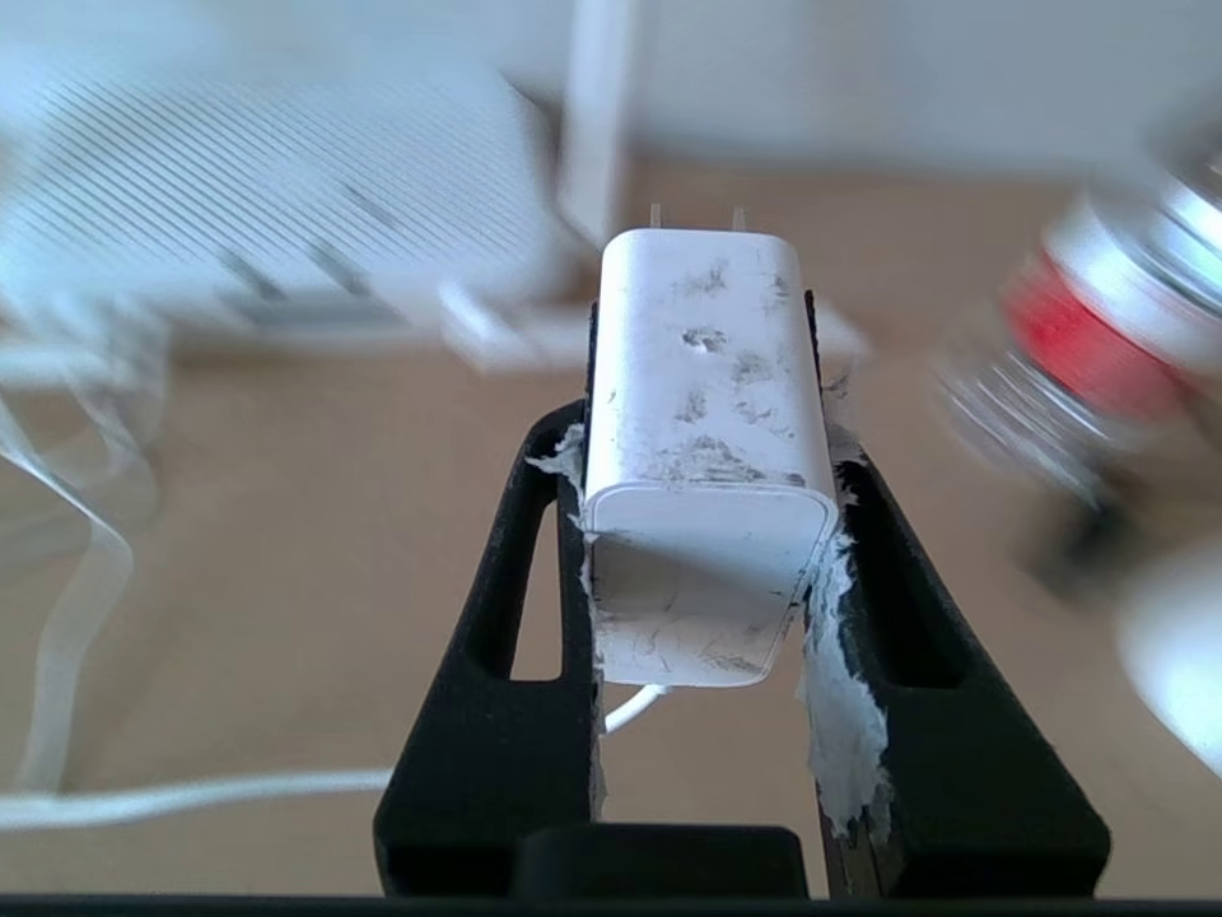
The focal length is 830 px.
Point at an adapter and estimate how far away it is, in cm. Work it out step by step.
Position in the image: (699, 383)
Edge pixels: (587, 457), (829, 457)
Apparent size = 829 - 587 = 242 px
Physical size ≈ 2.8 cm
Distance from the camera = focal length · physical size / apparent size = 830 · 2.8 / 242 = 9.6 cm
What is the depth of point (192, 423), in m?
0.321
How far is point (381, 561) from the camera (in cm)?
30.2
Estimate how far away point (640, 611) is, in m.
0.109
